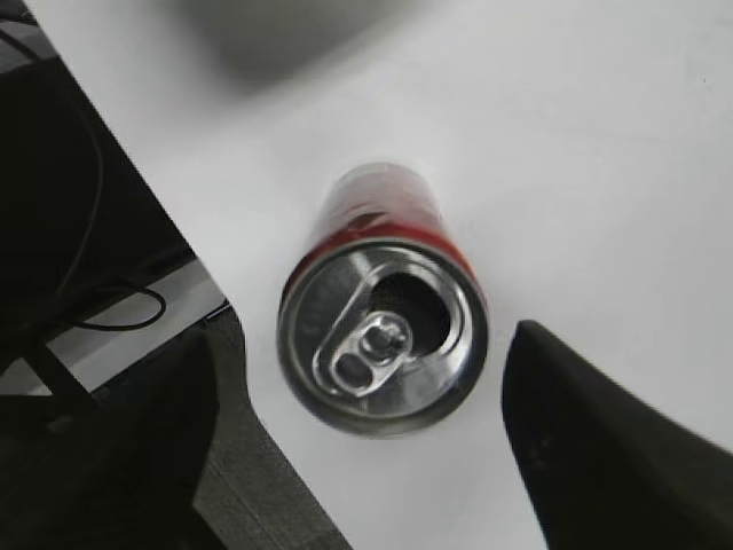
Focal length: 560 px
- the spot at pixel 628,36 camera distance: 251 millimeters
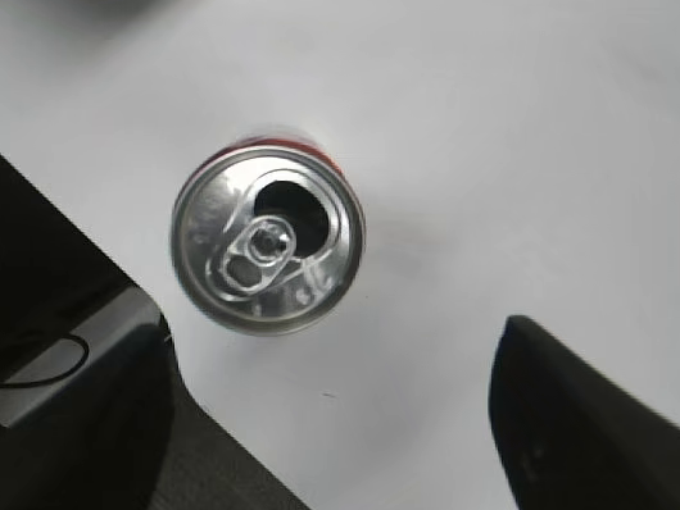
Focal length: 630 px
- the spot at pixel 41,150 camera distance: 295 millimeters
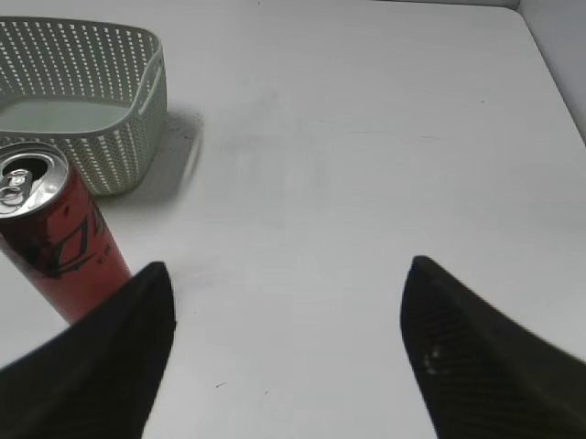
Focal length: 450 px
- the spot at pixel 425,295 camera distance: 104 millimeters
